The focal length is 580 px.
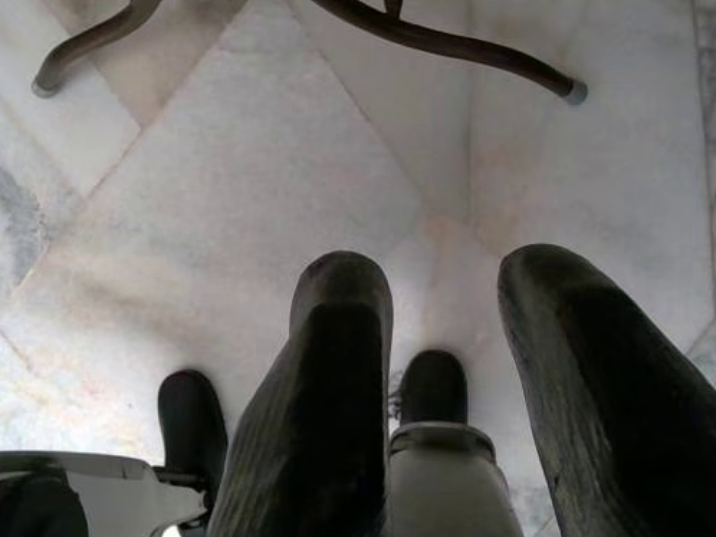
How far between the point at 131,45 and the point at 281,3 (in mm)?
187

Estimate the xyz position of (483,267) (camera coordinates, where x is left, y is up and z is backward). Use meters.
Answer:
(-0.137, 0.001, -0.626)

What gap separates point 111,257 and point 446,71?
1.443 feet

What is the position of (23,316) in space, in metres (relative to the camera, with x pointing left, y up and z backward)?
(0.395, -0.057, -0.692)

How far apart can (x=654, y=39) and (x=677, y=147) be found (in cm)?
12.1

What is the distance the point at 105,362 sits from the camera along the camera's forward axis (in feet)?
2.215

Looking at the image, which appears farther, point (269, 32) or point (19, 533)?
point (269, 32)

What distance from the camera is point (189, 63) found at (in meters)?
0.671

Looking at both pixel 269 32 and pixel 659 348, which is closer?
pixel 659 348

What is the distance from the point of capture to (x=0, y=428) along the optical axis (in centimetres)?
69.2

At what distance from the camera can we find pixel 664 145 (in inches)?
24.03

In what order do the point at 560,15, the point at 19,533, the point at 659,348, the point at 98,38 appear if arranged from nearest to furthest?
the point at 659,348 → the point at 19,533 → the point at 98,38 → the point at 560,15

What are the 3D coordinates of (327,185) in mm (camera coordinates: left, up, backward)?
(34, 93, -648)

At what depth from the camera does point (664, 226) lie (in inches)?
23.98

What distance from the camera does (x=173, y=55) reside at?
0.675 meters

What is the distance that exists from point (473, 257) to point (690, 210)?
23.7 cm

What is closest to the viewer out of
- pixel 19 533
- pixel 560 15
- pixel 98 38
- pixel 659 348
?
pixel 659 348

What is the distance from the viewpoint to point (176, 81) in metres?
0.672

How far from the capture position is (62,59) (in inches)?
23.87

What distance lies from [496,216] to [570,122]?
0.426 feet

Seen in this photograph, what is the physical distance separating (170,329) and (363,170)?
28.4 cm

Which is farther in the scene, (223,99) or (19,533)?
(223,99)

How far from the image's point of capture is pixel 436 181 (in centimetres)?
63.4
